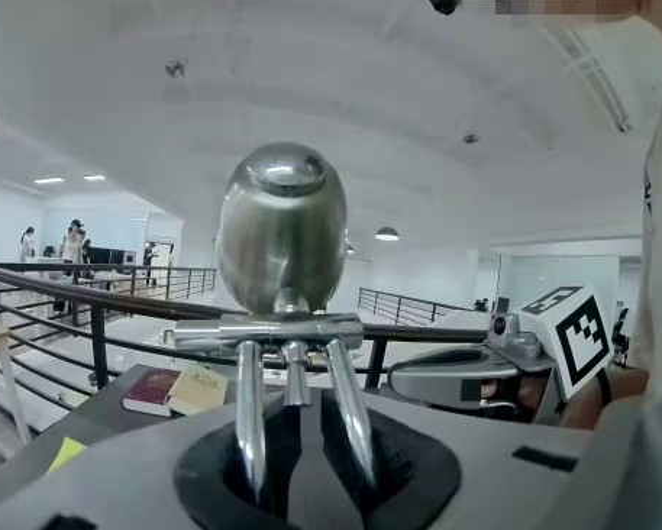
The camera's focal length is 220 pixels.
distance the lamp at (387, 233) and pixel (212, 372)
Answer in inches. 180.5 inches.
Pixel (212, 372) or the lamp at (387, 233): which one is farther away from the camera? The lamp at (387, 233).
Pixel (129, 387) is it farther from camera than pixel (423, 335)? No.
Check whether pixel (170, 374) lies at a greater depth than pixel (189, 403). Yes.
